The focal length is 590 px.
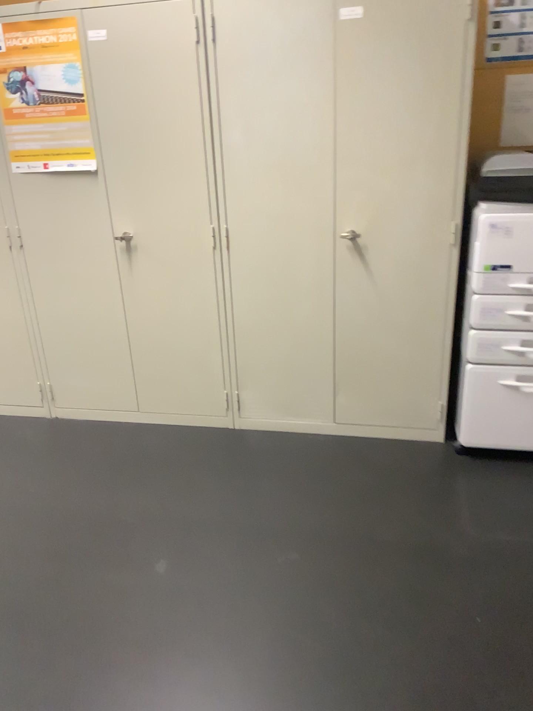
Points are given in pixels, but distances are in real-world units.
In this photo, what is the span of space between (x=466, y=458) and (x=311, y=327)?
887mm

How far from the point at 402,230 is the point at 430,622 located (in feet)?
4.80

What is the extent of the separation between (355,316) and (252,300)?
0.47m

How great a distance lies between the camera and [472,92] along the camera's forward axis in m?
2.62

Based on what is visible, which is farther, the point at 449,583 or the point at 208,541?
the point at 208,541

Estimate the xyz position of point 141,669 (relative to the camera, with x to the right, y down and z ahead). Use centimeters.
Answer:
(-34, 89, 163)

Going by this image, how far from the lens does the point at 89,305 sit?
2.85 metres

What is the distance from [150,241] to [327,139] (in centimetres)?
91

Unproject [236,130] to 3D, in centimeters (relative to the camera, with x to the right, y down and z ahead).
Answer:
(-12, -89, 240)

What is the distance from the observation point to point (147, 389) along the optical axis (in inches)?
116

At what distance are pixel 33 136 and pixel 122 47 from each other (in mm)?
570

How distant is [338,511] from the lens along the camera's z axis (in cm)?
225

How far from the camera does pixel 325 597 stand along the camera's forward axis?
1852mm

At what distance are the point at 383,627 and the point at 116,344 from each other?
1.80 metres

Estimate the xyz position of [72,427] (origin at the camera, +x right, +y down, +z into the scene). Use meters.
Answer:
(-0.99, 0.41, 3.00)

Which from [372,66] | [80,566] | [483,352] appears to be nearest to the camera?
[80,566]

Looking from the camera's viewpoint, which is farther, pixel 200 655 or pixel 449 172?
pixel 449 172

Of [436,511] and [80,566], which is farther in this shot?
[436,511]

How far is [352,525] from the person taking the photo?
217 cm

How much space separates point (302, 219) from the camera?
2.49 meters

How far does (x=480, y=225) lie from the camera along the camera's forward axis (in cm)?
227

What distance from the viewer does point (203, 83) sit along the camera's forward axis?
2359mm

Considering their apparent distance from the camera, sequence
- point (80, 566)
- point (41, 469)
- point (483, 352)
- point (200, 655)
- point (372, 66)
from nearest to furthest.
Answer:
point (200, 655), point (80, 566), point (372, 66), point (483, 352), point (41, 469)
